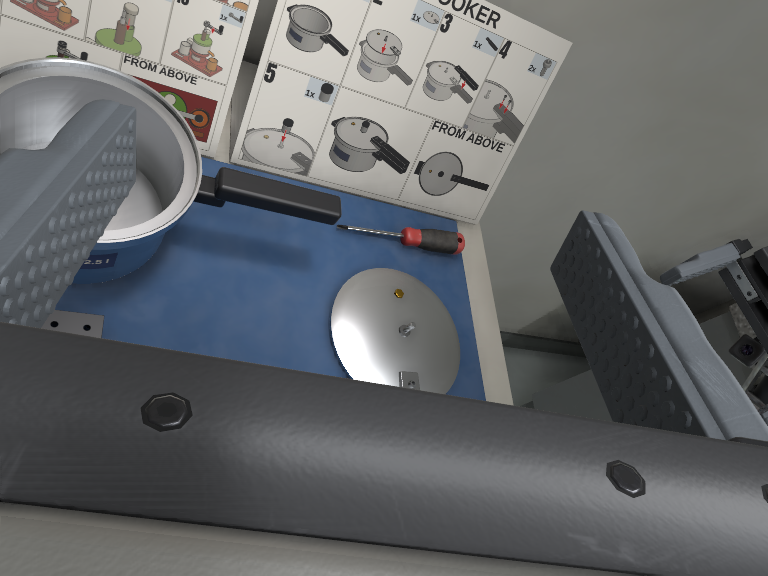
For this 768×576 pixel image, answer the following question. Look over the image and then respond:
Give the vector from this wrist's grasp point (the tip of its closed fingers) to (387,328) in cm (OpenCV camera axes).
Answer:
(1.0, 7.5, 60.5)

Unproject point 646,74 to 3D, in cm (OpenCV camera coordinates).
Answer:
(43.4, -35.3, 98.0)

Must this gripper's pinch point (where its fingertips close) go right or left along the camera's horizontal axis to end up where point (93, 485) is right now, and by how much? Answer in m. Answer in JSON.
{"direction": "left", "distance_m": 0.020}

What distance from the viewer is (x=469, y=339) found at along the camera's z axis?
84.6 centimetres

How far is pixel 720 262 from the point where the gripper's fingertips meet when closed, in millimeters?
428

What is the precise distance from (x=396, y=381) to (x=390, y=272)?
0.157 meters

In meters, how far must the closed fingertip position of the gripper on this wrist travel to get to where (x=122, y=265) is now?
0.522

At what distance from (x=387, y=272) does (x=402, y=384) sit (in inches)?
6.36

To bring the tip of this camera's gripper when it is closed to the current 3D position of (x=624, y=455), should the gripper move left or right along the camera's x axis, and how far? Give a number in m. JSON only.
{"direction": "right", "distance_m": 0.033}

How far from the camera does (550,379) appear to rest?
7.035 ft

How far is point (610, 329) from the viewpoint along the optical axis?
12.9 centimetres

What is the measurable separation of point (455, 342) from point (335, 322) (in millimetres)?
180

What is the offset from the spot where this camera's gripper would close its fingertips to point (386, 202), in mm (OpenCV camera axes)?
(9, -106, 747)

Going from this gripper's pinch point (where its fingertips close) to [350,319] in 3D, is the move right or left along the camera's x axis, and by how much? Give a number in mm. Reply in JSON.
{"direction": "left", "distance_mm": 37}

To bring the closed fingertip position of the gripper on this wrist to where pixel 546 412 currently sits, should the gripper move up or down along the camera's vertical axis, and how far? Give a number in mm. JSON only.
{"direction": "down", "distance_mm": 39}

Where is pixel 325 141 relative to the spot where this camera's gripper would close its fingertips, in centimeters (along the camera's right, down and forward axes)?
(-7.4, -17.6, 65.4)

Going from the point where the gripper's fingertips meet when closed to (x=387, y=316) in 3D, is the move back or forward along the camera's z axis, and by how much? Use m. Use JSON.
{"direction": "forward", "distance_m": 0.613}

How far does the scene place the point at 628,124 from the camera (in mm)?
1090

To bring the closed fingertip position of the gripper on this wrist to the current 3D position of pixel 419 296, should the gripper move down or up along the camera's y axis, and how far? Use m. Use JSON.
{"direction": "down", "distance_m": 0.035}

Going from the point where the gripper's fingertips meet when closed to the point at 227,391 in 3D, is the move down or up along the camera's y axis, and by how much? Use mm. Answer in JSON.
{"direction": "down", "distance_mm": 34}
